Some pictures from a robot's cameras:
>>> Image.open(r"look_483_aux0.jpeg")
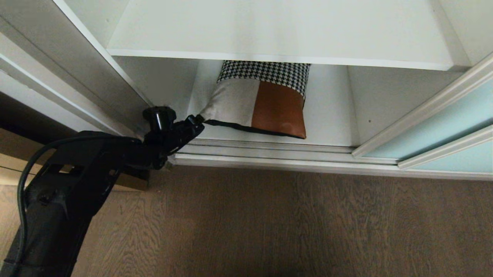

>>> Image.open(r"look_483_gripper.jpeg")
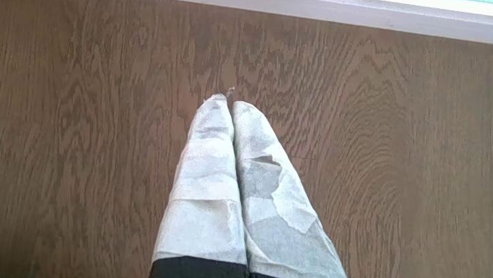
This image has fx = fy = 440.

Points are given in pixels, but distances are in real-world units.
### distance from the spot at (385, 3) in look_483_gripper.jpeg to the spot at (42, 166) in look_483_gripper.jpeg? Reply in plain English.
~55.7 cm

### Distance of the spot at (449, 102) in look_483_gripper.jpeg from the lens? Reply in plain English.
About 73.2 cm from the camera.

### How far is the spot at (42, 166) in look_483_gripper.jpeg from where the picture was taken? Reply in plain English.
Looks like 60.8 cm.

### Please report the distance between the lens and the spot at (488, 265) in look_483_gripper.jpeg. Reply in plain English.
It's roughly 71.3 cm from the lens.

